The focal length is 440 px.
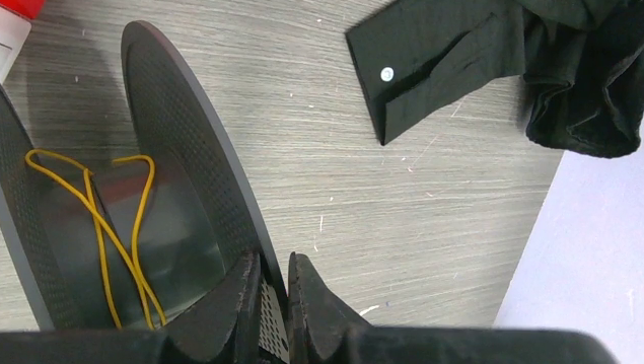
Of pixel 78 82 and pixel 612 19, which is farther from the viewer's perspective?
pixel 612 19

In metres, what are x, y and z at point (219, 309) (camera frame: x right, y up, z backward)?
(-0.021, -0.027, -0.088)

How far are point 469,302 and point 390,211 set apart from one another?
25.1cm

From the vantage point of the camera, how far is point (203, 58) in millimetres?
294

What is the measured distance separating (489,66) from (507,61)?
0.017 m

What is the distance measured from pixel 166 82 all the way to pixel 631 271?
0.631m

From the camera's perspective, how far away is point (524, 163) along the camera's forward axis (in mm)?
566

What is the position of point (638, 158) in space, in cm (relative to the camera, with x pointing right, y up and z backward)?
(38.7, 2.7, -57.8)

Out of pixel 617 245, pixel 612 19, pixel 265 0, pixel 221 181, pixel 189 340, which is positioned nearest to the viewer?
pixel 189 340

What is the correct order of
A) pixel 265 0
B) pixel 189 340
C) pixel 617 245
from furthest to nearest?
pixel 617 245, pixel 265 0, pixel 189 340

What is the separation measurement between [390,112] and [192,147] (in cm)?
25.0

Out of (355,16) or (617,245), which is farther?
(617,245)

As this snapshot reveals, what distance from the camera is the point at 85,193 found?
0.170 metres

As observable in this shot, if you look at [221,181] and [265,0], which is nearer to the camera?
[221,181]

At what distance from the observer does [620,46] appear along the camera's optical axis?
1.377 ft

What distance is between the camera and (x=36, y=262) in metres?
0.127

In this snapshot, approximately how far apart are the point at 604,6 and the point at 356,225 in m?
0.307

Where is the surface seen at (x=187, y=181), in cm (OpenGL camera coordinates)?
(-5.7, 0.0, -18.1)

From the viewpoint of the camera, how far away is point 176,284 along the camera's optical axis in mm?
177

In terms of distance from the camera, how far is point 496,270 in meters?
0.631

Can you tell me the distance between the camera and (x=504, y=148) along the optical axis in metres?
0.532

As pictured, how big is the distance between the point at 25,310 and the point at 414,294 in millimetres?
412

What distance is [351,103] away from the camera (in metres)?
0.380
